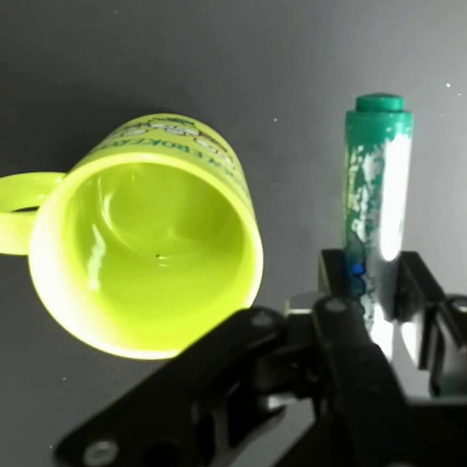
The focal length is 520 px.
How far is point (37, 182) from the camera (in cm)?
24.2
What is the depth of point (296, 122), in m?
0.28
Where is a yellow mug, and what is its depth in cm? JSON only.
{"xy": [138, 239], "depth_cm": 27.7}
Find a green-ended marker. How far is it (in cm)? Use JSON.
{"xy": [378, 121], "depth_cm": 14.3}
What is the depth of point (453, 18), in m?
0.27
